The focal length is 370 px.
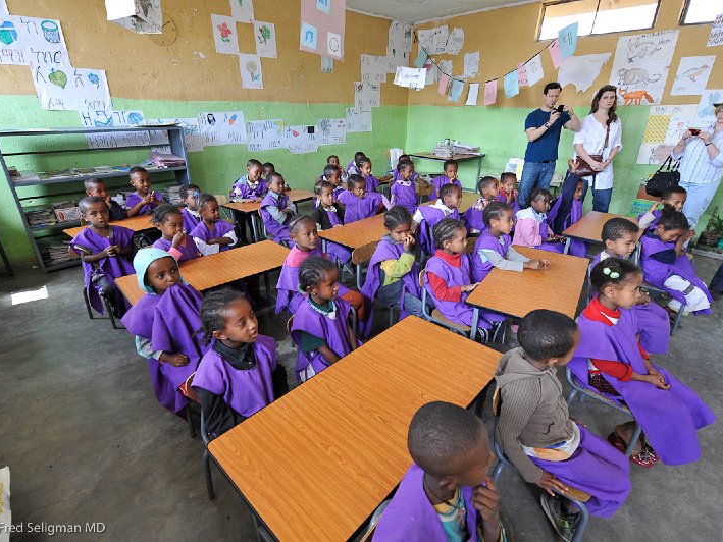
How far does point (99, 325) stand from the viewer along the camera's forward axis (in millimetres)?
3054

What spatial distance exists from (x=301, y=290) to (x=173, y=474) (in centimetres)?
110

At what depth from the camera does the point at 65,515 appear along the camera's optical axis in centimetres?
161

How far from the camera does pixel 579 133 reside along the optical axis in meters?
4.14

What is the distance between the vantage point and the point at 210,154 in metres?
5.17

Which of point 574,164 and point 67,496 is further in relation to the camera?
point 574,164

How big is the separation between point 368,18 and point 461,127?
2483mm

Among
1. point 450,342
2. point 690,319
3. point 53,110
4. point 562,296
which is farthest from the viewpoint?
point 53,110

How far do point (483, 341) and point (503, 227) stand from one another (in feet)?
2.68

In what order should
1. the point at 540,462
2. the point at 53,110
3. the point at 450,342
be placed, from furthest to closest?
the point at 53,110
the point at 450,342
the point at 540,462

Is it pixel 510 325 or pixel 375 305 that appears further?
pixel 375 305

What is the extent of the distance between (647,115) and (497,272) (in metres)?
4.46

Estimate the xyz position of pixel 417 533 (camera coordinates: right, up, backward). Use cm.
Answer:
(12, -57, -81)

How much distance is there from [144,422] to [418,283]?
6.16 feet

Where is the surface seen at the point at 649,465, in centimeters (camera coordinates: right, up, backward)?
(142, -96, -184)

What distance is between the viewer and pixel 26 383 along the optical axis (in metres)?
2.40

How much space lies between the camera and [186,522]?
5.20 feet

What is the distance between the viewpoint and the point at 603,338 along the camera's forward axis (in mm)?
1593

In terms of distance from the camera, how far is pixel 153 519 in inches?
62.9

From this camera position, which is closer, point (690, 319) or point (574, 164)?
point (690, 319)

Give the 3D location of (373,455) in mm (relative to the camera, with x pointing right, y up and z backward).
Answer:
(36, -545, -1084)

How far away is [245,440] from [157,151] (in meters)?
4.73

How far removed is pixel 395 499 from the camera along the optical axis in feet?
2.83
